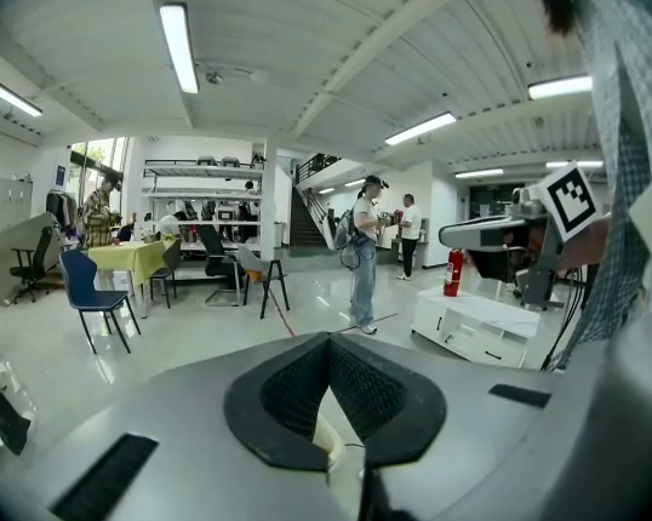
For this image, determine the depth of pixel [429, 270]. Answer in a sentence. From the viewpoint of this photo, pixel [429, 270] is 4.26 m away.
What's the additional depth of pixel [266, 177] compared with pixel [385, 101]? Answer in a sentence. How much farther pixel [266, 177] is than pixel [385, 101] from the camera: 0.86 m.
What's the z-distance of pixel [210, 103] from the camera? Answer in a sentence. From the lens, pixel [210, 103] is about 1.92 m away.
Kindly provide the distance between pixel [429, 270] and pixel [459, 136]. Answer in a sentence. Pixel [459, 136] lies at a distance from pixel [429, 270] of about 3.11 m.
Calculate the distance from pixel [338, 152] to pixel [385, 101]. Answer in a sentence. In the real scene, pixel [338, 152] and pixel [385, 101] are separated by 1.70 m, point to point.
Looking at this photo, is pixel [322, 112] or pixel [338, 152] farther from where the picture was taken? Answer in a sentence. In this photo, of pixel [322, 112] and pixel [338, 152], the more distant one is pixel [338, 152].
